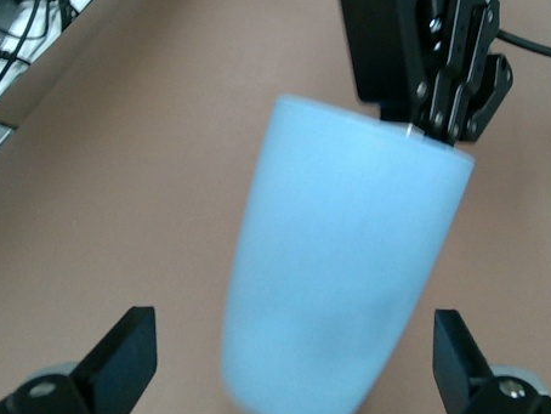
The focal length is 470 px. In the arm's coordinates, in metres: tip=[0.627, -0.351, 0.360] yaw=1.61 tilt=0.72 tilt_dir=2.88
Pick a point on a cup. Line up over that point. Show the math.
Cup: pixel (341, 294)
Spot straight below the gripper: (295, 319)
Gap right in the picture ≈ 0.013 m
Gap up in the picture ≈ 0.005 m
Picture right, in the arm's axes = (cos(yaw), sin(yaw)) = (cos(1.61), sin(1.61)) = (-0.039, 0.999)
Picture up, in the arm's axes = (-sin(yaw), cos(yaw)) = (-0.999, -0.039)
Move = gap right × picture right + gap up × picture up = 0.013 × (-0.039, 0.999) + 0.005 × (-0.999, -0.039) = (-0.006, 0.013) m
Target = tip + move = (0.627, -0.351) + (-0.006, 0.013) = (0.621, -0.338) m
Distance to move = √((-0.006)² + 0.013²) = 0.014 m
Lined up to begin with (within 0.02 m)? 0.014 < 0.02, so yes
